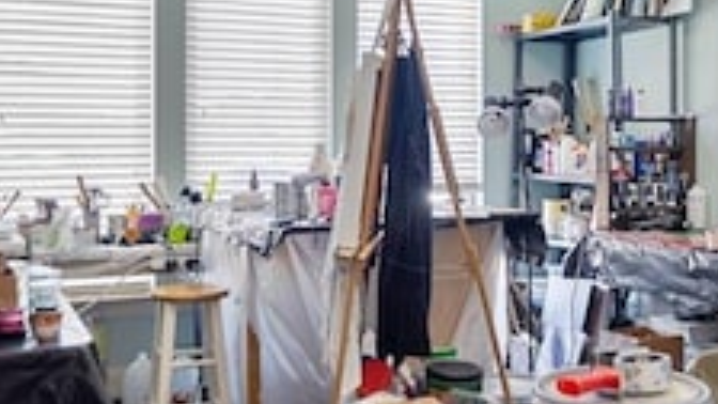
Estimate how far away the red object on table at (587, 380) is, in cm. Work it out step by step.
Opposite edges: (554, 385), (621, 378)
Actual span ≈ 15.0 cm
Span in the image = √((621 - 554)² + (385 - 378)²) = 67 px
Focal length ≈ 920 px
Depth = focal length × actual span / span in the image = 920 × 15.0 / 67 = 206.0 cm
